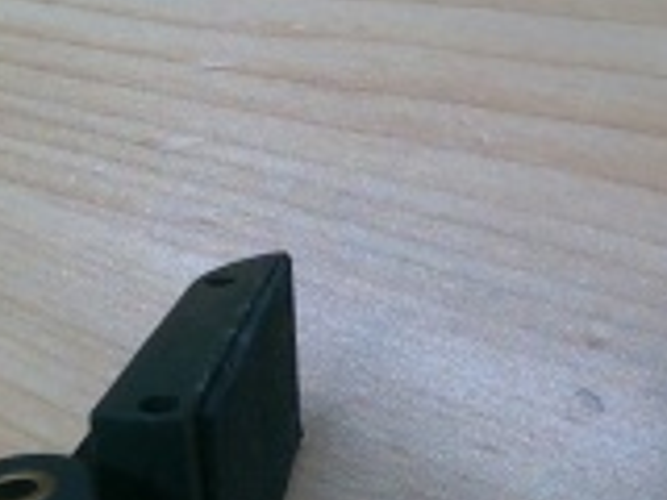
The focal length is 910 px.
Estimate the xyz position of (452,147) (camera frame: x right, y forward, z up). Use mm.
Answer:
(17, 130, 15)

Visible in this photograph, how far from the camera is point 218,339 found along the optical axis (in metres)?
0.078

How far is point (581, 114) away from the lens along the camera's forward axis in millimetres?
130

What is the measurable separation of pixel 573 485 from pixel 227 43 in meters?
0.085

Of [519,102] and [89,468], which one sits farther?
[519,102]

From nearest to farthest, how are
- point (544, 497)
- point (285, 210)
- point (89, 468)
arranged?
point (89, 468) < point (544, 497) < point (285, 210)

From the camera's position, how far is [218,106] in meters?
0.139

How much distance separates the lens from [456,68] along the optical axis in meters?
0.138

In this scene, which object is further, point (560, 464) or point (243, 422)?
point (560, 464)

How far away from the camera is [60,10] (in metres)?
0.153

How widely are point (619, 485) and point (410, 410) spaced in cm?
2.6

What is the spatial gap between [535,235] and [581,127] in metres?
0.020

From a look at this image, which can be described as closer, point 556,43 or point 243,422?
point 243,422

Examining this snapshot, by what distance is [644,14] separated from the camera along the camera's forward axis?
139 mm

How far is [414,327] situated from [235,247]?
0.027 meters

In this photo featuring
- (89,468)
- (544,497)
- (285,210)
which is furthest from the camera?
(285,210)

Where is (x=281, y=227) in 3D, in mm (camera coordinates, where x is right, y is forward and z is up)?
(-7, 126, 3)

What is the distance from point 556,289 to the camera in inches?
4.57

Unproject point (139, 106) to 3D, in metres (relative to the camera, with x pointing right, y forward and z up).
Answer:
(-0.028, 0.140, 0.021)

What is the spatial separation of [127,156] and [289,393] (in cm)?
5.6

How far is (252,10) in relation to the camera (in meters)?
0.148

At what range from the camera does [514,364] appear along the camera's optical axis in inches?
4.38
